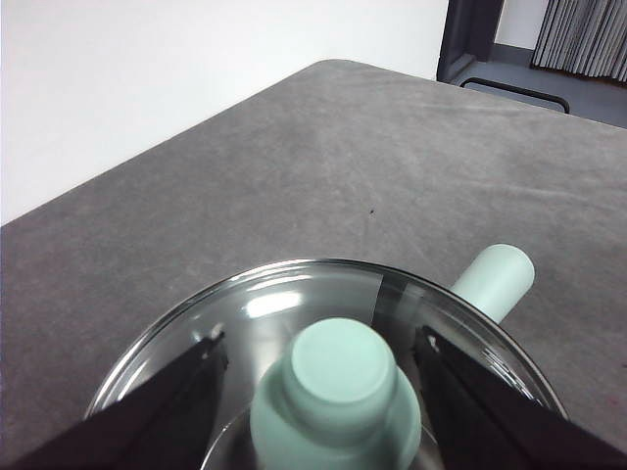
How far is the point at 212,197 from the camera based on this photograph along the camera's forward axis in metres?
0.481

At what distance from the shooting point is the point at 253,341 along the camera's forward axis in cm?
19.5

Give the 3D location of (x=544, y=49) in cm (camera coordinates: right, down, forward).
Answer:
(143.4, -119.8, 287.3)

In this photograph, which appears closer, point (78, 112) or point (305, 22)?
point (78, 112)

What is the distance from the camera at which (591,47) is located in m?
2.702

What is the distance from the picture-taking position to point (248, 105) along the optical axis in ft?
2.152

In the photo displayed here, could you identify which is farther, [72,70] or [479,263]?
[72,70]

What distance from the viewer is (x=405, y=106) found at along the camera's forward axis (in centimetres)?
66.4

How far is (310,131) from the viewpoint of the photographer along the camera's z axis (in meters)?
0.599

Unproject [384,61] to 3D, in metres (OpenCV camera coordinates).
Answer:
(0.146, -0.400, 1.022)

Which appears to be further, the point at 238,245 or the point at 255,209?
the point at 255,209

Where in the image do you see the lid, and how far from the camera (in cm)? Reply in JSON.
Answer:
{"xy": [295, 323], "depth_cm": 20.2}

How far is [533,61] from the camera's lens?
293.6 centimetres

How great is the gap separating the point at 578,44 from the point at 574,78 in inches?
8.02

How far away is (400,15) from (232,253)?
0.821m

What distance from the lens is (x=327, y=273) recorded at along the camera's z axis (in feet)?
0.678

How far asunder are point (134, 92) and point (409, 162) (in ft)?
1.086

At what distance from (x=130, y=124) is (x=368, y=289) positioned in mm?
429
